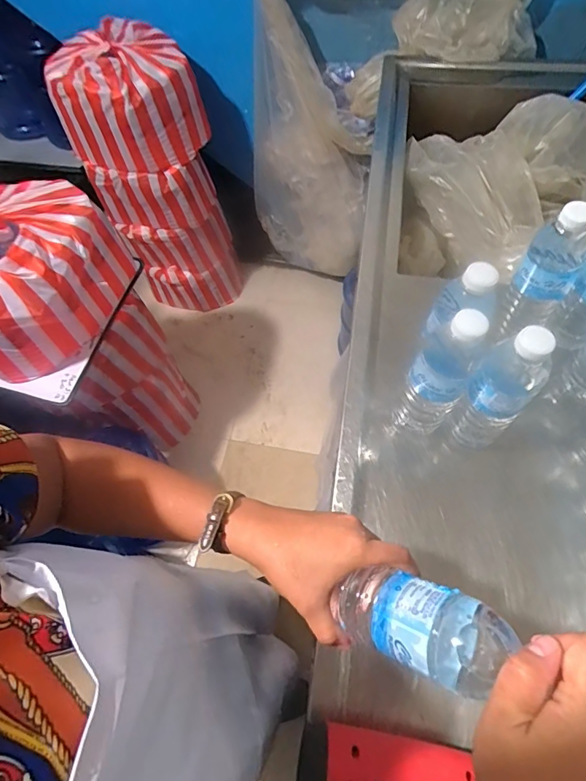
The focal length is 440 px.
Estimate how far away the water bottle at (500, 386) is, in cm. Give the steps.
Edges: (550, 330), (447, 444)
Real span: about 16.3 cm
Apparent span = sqrt((550 - 447)^2 + (444 - 330)^2) = 154 px
Distance from the camera = focal length * real span / apparent span = 440 * 16.3 / 154 = 46.6 cm
